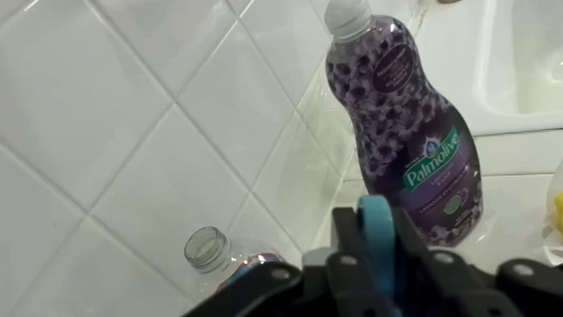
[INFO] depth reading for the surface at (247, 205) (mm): 442
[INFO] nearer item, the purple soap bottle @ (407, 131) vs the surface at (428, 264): surface at (428, 264)
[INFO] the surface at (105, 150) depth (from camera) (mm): 334
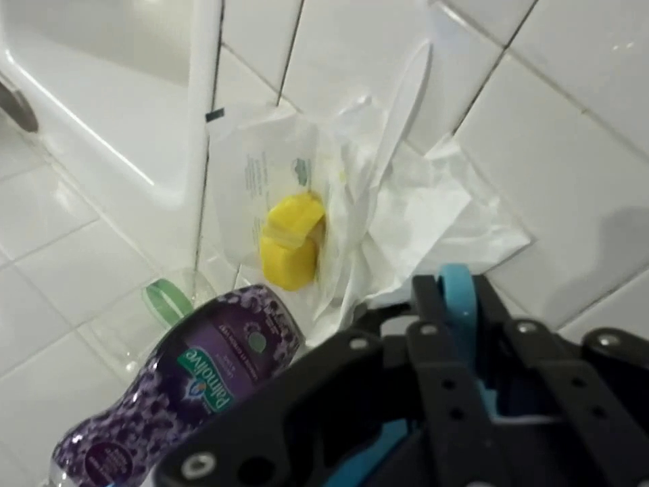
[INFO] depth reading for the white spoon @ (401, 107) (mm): 264
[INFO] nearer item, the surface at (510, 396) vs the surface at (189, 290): surface at (510, 396)
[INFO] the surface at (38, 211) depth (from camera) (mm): 635
